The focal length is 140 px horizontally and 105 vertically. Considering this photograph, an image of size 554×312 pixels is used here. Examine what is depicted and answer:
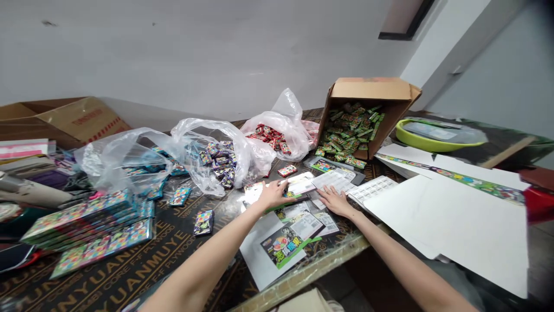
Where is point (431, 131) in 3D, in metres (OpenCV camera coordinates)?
(0.815, -0.165, 0.729)

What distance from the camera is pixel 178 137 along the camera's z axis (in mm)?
505

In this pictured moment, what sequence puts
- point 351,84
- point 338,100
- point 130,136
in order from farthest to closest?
point 338,100
point 351,84
point 130,136

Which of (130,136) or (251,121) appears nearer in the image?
(130,136)

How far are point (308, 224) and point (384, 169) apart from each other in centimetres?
50.9

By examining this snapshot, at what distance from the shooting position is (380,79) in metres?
0.607

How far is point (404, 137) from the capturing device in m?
0.787

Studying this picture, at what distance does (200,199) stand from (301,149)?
0.498 metres

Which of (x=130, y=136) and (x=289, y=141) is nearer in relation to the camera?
(x=130, y=136)

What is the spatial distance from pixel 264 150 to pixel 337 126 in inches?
21.22

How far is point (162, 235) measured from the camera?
0.412 meters

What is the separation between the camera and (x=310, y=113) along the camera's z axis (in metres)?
1.269

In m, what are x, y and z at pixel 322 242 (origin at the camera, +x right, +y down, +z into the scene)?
(0.123, 0.334, 0.390)

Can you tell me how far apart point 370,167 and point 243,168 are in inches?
23.40

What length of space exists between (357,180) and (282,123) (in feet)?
1.521

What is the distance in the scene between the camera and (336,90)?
0.539 m

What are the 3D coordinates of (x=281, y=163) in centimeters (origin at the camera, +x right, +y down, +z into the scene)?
(0.7, 5.8, 68.6)

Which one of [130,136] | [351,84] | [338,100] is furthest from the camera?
[338,100]

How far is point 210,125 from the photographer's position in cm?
54.2

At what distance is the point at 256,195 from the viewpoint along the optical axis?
515 mm

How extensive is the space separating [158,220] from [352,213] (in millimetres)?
626

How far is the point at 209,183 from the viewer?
0.550 meters
